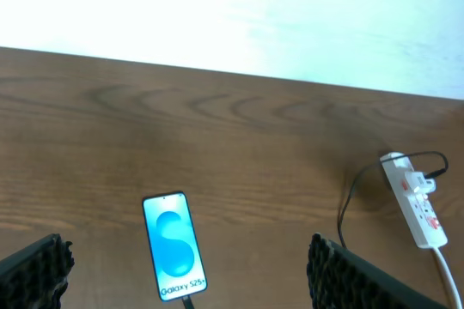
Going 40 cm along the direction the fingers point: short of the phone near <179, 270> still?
no
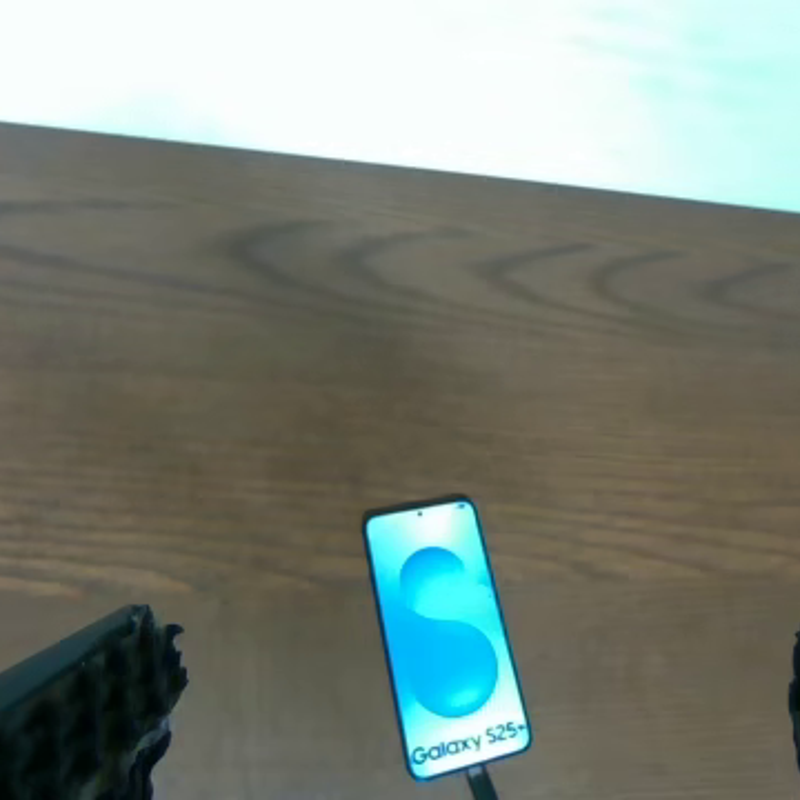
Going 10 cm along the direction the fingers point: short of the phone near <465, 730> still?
yes
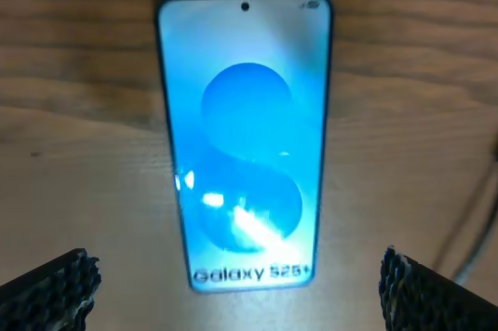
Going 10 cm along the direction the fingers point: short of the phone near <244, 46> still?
no
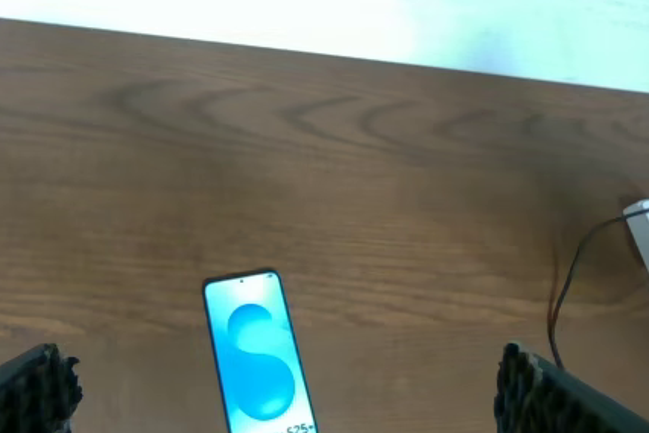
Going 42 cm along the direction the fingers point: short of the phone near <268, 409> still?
no
